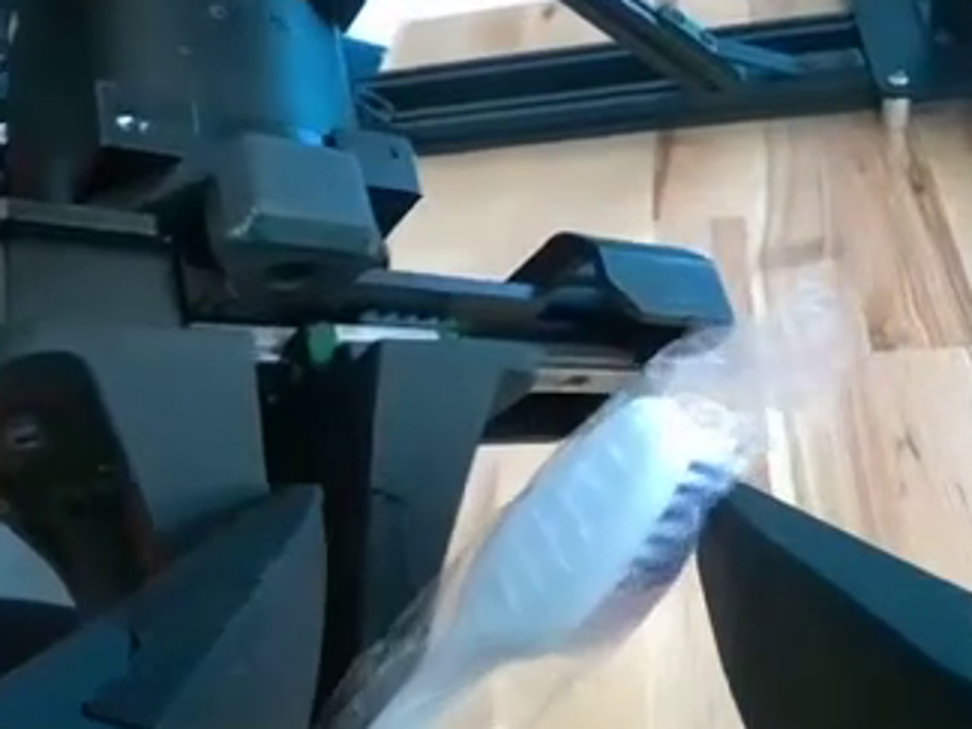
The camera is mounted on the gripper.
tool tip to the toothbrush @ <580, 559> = 1 centimetre
